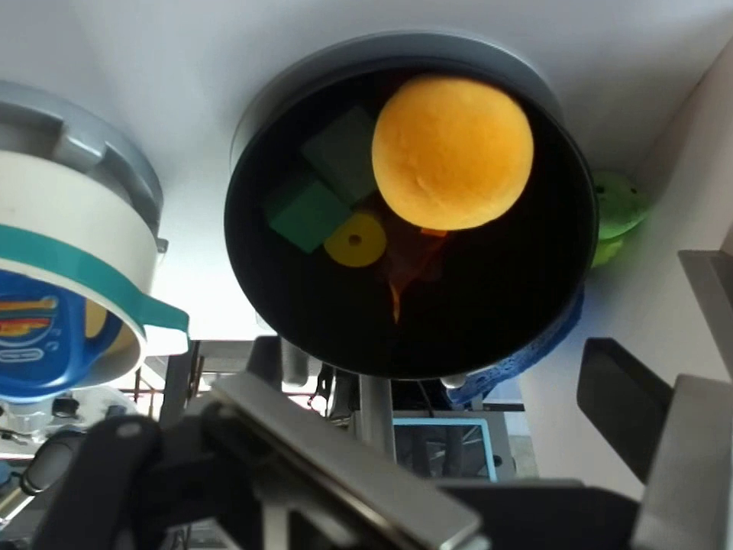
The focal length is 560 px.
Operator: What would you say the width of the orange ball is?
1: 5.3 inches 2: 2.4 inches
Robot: 2: 2.4 inches
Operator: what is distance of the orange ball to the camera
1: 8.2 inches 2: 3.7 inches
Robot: 1: 8.2 inches
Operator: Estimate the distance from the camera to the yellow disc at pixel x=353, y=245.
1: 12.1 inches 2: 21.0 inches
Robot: 1: 12.1 inches
